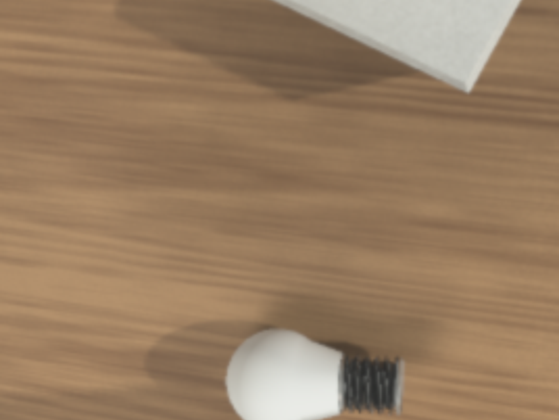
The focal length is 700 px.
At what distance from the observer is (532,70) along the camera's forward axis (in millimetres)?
118

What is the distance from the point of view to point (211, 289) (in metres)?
0.148

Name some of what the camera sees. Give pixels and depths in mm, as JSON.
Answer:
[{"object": "bulb", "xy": [307, 381], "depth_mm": 132}]

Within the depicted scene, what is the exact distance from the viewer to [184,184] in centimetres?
14.0

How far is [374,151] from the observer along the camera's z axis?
129mm

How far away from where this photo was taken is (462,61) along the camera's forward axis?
98 mm

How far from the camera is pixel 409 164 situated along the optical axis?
0.128 metres

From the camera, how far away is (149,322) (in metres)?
0.155
